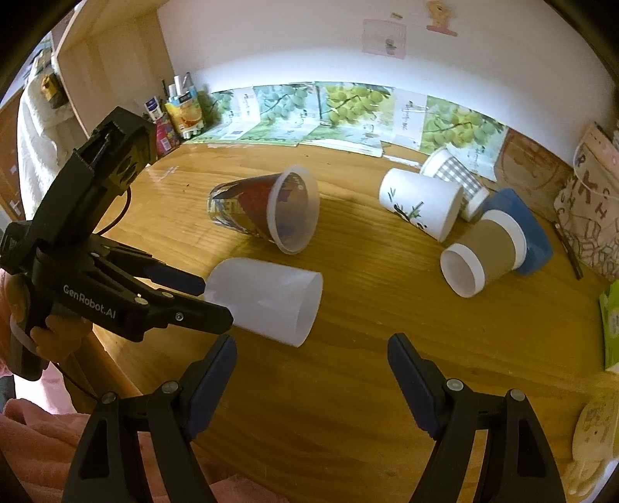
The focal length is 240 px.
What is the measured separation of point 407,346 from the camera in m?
0.10

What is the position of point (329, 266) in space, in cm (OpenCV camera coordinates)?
(1.7, -0.7, 24.5)

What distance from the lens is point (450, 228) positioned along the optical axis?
237 mm

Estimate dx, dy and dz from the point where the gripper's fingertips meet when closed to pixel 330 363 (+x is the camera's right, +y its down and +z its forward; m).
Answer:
(0.014, 0.040, 0.065)

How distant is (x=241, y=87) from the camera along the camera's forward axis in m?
0.40

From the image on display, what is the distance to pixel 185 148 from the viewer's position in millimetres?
463

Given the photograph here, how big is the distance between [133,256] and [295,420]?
18.8 centimetres

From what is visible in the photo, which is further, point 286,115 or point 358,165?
point 286,115

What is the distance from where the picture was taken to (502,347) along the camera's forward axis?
177 mm

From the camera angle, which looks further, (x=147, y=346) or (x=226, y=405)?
(x=147, y=346)

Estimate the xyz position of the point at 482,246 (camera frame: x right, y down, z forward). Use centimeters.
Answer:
(15.3, -2.4, 17.7)

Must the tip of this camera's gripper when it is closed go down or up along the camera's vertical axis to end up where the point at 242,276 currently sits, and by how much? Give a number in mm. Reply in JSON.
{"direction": "up", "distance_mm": 34}

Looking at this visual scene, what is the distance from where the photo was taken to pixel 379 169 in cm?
32.9

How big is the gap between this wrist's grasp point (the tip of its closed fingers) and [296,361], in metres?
0.08

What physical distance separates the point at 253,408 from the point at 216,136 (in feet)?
1.82

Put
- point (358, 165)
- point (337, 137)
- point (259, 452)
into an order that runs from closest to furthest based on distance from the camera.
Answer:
point (259, 452), point (358, 165), point (337, 137)

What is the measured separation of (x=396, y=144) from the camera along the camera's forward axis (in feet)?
1.22

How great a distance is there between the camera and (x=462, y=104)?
26.3 cm

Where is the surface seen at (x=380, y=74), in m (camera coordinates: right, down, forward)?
(0.114, -0.340, 0.291)

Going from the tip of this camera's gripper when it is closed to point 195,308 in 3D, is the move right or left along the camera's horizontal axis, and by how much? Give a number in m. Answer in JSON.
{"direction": "left", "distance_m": 0.070}

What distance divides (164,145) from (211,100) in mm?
167

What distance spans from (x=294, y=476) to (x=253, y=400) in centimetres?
7.7

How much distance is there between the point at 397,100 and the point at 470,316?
0.37 meters

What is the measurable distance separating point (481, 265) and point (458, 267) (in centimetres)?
2.6

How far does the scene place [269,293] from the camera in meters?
0.17

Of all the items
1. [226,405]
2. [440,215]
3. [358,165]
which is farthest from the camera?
[358,165]

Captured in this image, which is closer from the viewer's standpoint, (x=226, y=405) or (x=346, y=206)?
(x=226, y=405)
